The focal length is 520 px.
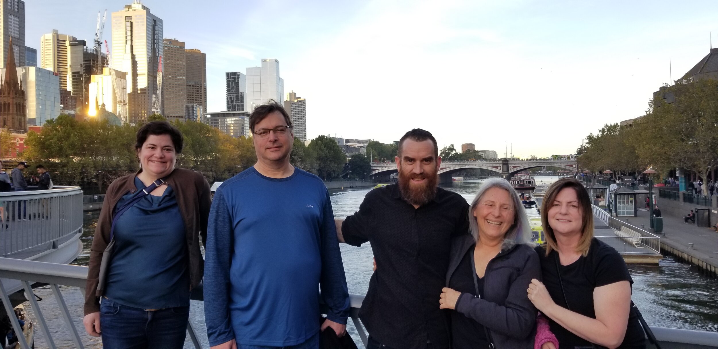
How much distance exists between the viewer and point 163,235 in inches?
97.7

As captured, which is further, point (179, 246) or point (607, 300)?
point (179, 246)

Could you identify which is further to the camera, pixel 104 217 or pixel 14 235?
pixel 14 235

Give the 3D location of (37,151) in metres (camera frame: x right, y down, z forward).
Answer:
(-24.79, -1.75, 40.16)

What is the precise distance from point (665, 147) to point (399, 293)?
30.1 meters

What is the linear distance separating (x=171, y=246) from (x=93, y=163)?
44012 mm

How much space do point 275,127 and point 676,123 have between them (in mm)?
29456

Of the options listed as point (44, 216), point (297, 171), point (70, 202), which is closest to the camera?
point (297, 171)

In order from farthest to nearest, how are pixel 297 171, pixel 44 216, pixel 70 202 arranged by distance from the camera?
pixel 70 202
pixel 44 216
pixel 297 171

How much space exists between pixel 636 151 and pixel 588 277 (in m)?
35.5

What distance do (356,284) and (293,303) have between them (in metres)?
14.5

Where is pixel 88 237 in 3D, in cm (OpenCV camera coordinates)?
(-1343, 311, 2589)

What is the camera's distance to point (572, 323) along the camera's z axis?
202cm

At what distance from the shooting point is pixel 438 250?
2354 millimetres

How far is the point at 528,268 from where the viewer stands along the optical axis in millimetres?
2119

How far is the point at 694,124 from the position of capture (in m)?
26.2

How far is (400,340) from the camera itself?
2.30 m

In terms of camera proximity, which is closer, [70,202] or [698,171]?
[70,202]

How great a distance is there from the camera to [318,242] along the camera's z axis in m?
2.37

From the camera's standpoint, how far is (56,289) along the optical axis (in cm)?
278

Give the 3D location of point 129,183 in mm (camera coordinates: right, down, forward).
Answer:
(-1136, 47, 2580)

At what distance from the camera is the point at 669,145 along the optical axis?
27.5 m

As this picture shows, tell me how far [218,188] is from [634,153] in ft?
151
